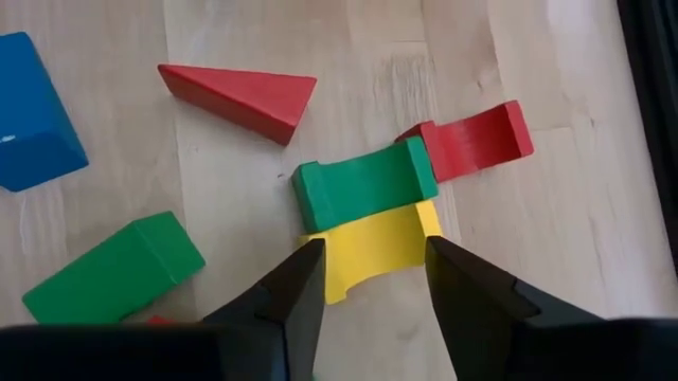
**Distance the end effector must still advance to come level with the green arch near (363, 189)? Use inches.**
2.2in.

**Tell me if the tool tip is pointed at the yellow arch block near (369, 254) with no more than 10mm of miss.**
No.

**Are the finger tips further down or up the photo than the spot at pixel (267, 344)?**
Up.

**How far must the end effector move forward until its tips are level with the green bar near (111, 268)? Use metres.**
0.016m.

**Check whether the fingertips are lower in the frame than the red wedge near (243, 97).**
Yes.

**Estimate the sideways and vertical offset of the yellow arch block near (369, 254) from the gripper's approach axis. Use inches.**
0.1in to the right and 1.1in down.

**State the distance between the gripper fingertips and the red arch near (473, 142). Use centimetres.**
10.8cm.

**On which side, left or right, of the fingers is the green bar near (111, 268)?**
Left.

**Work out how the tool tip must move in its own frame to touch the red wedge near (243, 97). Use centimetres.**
5.1cm to the left, 4.3cm up and 4.9cm forward.

